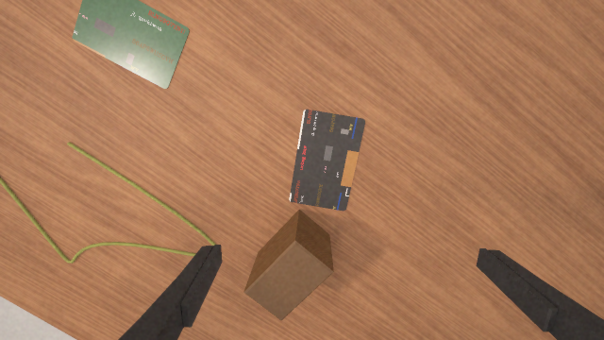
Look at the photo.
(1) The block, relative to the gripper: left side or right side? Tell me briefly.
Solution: My answer: left.
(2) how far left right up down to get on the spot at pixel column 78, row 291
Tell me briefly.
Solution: Move the gripper 0.255 meters to the left and 0.145 meters down.
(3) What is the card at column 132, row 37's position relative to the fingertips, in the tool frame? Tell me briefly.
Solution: The move is 0.157 meters to the left, 0.102 meters up and 0.159 meters forward.
